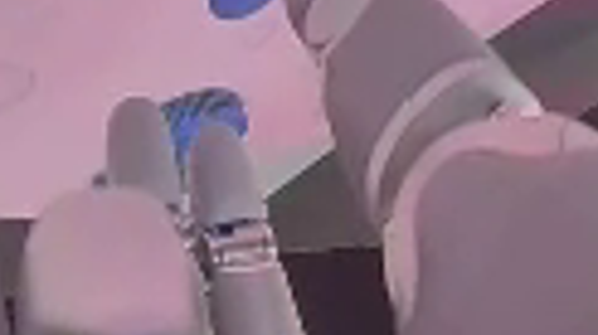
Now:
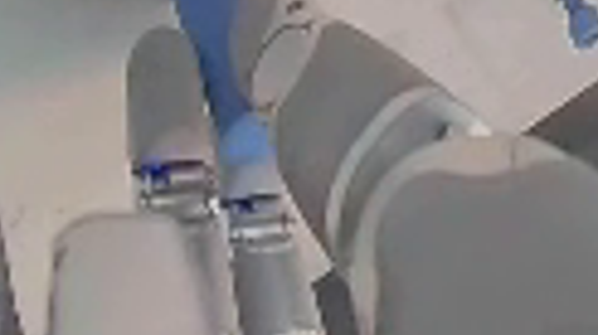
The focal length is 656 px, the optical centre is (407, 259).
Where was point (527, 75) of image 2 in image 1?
out of view
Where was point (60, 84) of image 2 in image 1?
out of view
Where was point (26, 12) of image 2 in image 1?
out of view
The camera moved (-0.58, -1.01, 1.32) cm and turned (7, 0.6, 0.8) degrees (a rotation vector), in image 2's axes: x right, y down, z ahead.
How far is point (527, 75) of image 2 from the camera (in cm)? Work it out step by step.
Same point in image 1: out of view, so can't triangulate
Depth ≈ 29.7 cm
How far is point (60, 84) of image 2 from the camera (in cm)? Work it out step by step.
Same point in image 1: out of view, so can't triangulate
Depth ≈ 15.8 cm
